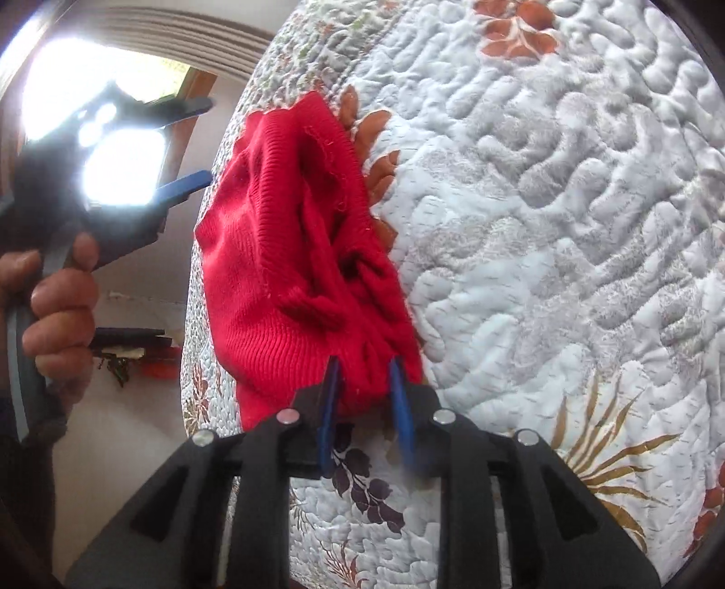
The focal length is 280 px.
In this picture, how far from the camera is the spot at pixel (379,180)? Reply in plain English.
Approximately 5.1 inches.
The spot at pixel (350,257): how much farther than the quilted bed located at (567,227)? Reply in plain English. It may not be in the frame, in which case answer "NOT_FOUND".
Roughly 2.0 inches farther from the camera.
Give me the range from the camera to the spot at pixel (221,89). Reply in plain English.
The spot at pixel (221,89) sits about 43.2 inches away.
